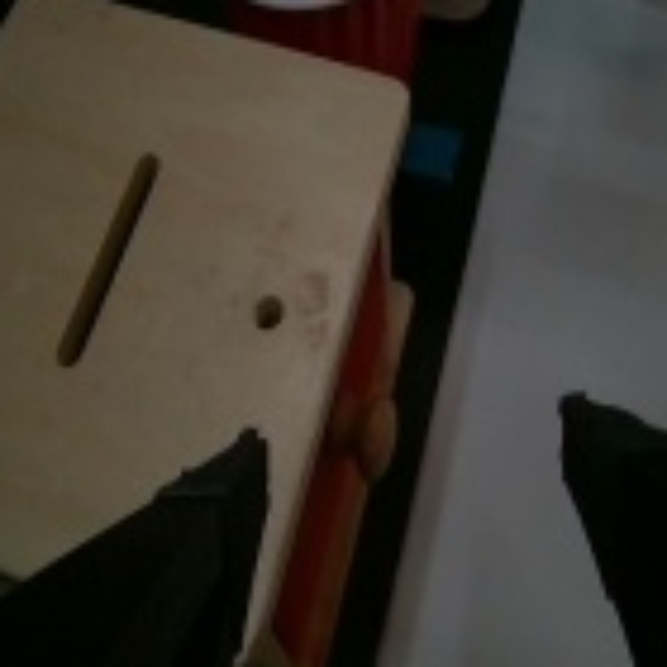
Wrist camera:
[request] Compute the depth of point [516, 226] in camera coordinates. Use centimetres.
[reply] About 31.7 cm.
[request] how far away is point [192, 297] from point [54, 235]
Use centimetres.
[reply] Around 4.4 cm.
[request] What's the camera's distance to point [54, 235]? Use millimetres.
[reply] Depth: 216 mm.
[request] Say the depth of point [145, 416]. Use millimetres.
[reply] 192 mm or so.
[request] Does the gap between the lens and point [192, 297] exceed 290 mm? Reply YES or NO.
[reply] NO
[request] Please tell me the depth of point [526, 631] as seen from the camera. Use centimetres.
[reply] About 25.7 cm from the camera.
